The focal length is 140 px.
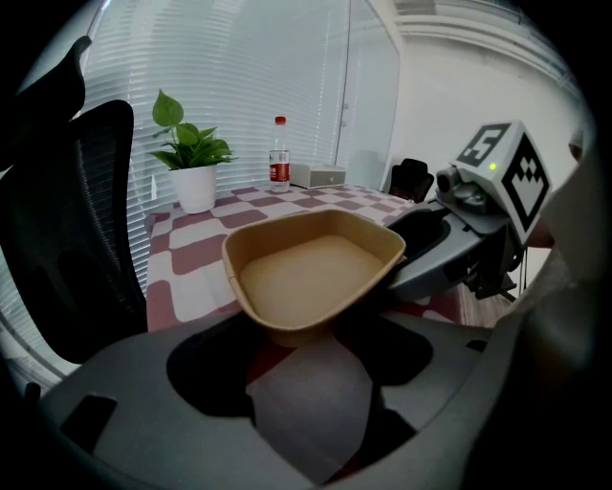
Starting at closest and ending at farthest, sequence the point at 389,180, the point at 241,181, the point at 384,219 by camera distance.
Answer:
the point at 384,219 < the point at 241,181 < the point at 389,180

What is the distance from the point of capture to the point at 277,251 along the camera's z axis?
13.7 cm

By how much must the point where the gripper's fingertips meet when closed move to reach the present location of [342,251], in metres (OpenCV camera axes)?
(0.031, -0.043, 0.034)

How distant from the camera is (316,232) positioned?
0.16 m

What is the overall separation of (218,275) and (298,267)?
3.42 inches

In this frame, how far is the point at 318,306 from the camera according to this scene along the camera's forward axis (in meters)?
0.10

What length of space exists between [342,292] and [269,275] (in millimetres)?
63

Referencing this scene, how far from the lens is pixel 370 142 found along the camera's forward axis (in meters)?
0.98

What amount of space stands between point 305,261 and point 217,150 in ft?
1.00

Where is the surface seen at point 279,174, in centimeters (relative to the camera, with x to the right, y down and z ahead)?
(-7.6, -20.0, 40.5)

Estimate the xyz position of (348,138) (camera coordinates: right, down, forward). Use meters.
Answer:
(0.269, -0.638, 0.758)

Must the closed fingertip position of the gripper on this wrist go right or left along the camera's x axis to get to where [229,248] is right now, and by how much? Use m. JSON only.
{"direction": "left", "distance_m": 0.067}

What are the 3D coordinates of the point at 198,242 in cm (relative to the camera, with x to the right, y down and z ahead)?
(-15.3, 0.2, 18.0)

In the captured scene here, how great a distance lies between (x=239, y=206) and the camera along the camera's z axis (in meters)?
0.31

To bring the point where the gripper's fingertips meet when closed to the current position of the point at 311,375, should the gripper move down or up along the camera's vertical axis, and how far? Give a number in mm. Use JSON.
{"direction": "down", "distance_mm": 32}

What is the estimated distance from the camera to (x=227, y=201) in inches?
13.30

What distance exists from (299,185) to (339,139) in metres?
0.49

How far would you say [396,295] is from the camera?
0.313ft

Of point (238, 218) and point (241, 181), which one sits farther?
point (241, 181)

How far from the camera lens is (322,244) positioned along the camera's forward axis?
150mm

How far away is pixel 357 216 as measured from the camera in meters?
0.17

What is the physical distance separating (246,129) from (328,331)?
0.59 m

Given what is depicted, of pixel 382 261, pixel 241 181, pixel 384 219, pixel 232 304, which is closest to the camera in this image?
pixel 232 304

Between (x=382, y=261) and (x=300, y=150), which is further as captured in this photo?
(x=300, y=150)

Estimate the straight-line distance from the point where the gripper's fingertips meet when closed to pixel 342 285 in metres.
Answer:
0.03

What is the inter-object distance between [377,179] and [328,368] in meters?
1.71

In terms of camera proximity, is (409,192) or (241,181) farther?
(409,192)
